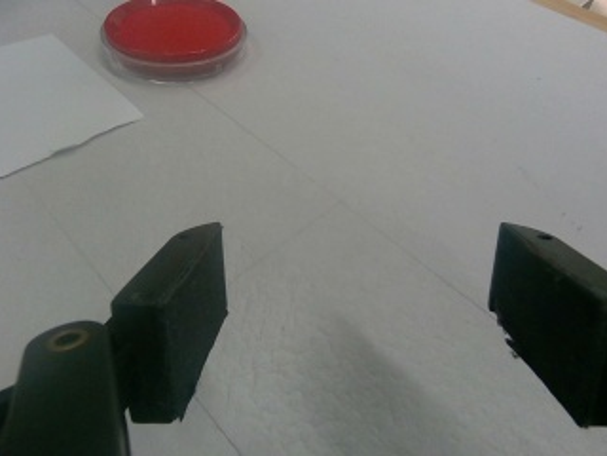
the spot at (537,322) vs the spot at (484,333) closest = The spot at (537,322).
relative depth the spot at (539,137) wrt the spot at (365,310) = 7.3 cm.
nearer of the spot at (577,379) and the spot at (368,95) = The spot at (577,379).
